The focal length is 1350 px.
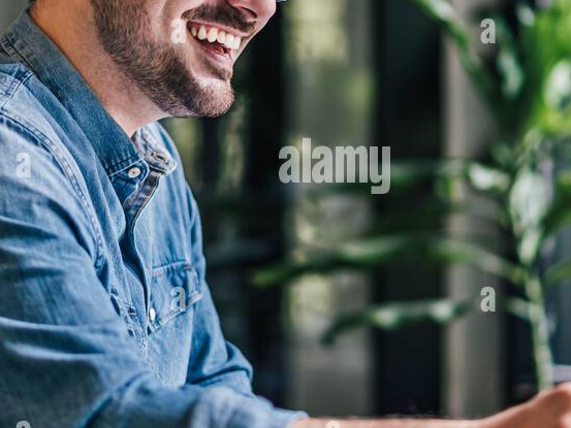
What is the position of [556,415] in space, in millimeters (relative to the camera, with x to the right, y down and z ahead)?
(204, 152, 1010)

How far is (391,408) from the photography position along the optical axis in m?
3.46

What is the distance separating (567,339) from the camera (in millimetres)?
3200

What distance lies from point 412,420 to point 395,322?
6.32 feet

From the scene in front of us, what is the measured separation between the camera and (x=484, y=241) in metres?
3.37

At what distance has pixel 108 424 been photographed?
106 centimetres

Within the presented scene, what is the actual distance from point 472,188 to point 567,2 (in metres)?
0.56

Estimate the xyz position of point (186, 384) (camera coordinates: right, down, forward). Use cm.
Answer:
(-12, 20, 158)

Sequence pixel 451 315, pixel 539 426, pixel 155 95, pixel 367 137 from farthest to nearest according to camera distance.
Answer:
pixel 367 137 > pixel 451 315 > pixel 155 95 > pixel 539 426

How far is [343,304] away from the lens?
3.80 m

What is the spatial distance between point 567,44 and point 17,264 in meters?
1.97

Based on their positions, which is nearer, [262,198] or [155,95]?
[155,95]

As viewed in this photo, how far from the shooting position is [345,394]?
12.2ft

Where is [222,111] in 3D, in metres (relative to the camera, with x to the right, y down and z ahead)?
(-0.07, -0.12, 1.58)

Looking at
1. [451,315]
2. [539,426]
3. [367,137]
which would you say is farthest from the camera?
[367,137]

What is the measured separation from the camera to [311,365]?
12.3 feet

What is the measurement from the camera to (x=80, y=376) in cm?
107

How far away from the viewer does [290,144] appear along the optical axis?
3.77m

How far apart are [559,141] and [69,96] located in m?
1.95

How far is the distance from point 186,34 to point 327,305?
7.80ft

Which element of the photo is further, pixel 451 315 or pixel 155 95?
pixel 451 315

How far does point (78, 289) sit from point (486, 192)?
213 cm

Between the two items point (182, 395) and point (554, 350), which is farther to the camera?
point (554, 350)
